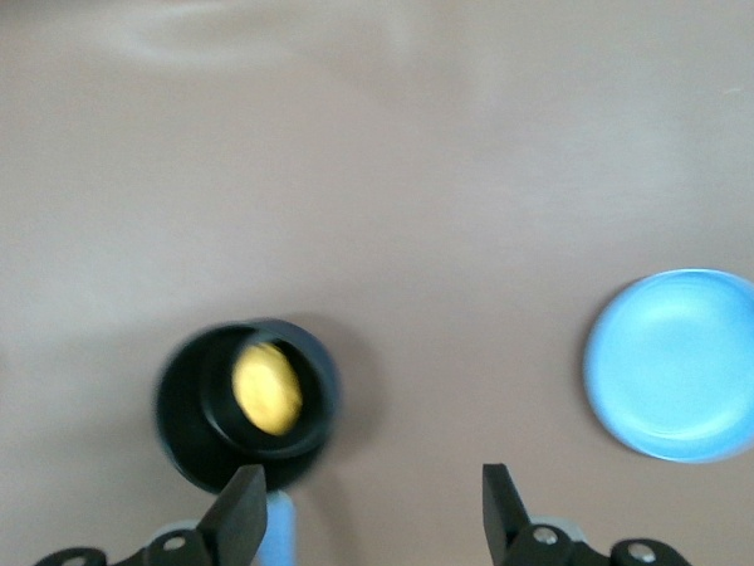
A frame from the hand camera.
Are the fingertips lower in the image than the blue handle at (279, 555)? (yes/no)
No
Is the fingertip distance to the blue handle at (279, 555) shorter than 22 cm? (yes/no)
No
